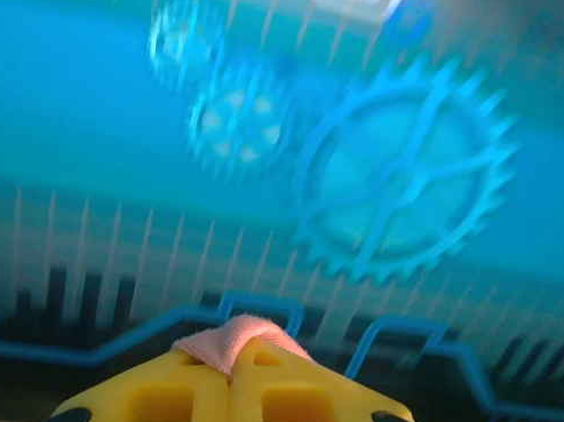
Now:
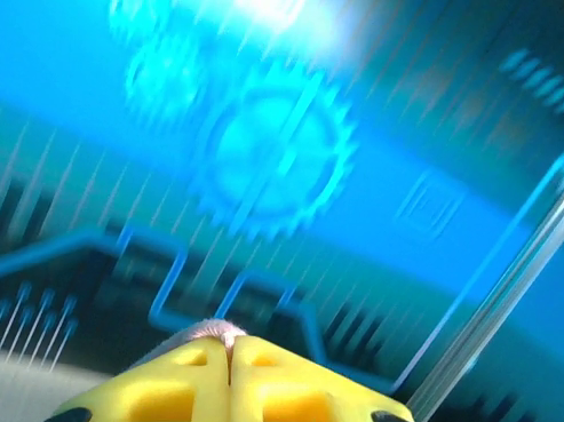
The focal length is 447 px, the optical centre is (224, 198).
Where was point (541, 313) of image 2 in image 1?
out of view
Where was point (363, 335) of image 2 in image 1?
[544, 367]
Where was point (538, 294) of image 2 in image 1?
out of view
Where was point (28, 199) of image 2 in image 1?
[108, 286]
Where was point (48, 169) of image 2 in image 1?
[123, 251]
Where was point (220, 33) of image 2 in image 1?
[299, 44]
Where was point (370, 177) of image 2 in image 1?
[539, 180]
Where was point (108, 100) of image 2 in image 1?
[172, 160]
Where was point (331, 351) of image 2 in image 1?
[501, 389]
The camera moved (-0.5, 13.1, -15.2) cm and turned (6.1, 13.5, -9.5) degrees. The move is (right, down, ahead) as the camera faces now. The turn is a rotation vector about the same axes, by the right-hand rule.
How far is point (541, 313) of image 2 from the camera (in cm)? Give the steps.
Match in image 1: out of view, so can't triangulate
Estimated depth: about 86.1 cm
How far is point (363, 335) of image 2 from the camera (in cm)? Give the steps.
Match in image 1: (544, 367)
Lens distortion: small
Corrected for the turn = (544, 367) rotated by (-6.1, -13.5, 9.5) degrees = (385, 439)
Parallax in y = 439 - 335 = 104 px
Pixels from centre = 439 - 198 = 241 px
Depth = (focal length * move down - pixels from centre * move ahead) / parallax = (447 * 13.1 - 241 * (-15.2)) / 104 = (5855.7 - (-3663.2)) / 104 = 9518.9 / 104 = 91.5 cm
